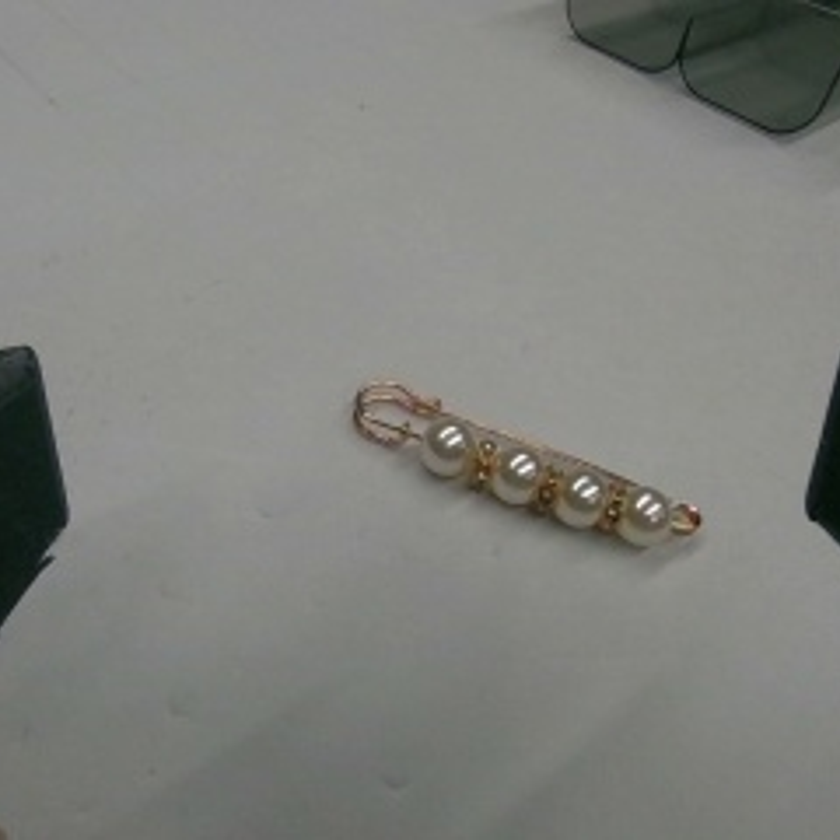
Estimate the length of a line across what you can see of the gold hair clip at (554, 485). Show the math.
Real size ≈ 7.2 cm
Edges: (356, 404), (676, 536)
Apparent size = √((676 − 356)² + (536 − 404)²) = 346 px
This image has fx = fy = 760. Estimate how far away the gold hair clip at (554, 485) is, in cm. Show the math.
Distance = focal length × real size ÷ apparent size = 760 × 7.2 ÷ 346 = 15.8 cm
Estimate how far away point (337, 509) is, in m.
0.152
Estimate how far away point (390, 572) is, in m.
0.144
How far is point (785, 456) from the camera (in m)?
0.174
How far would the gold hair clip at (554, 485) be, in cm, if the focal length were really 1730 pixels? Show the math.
Distance = focal length × real size ÷ apparent size = 1730 × 7.2 ÷ 346 = 36.0 cm
